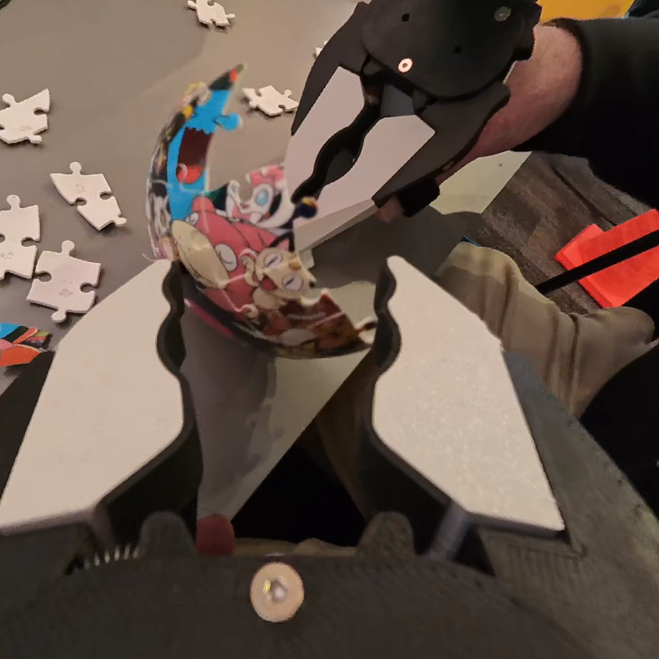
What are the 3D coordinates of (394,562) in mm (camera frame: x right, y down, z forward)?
(7, 28, 55)

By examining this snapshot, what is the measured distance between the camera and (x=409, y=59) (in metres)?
0.193

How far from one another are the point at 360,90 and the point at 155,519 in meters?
0.208

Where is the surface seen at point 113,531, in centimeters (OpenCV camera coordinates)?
(-3.3, 3.0, 6.3)

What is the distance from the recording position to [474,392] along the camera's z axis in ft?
0.278

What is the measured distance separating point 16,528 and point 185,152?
103 mm

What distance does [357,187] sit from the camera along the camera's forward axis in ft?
0.671

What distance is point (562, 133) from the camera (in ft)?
0.866

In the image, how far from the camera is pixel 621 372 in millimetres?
293

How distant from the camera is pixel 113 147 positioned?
0.224 metres

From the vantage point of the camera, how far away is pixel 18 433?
0.068 m

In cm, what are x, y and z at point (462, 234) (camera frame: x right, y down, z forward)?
(9.2, -6.9, 31.3)

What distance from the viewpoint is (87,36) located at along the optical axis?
0.248 m

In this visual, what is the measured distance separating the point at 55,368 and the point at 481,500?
79 millimetres

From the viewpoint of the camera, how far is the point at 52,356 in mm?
82

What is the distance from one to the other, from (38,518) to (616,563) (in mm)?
77
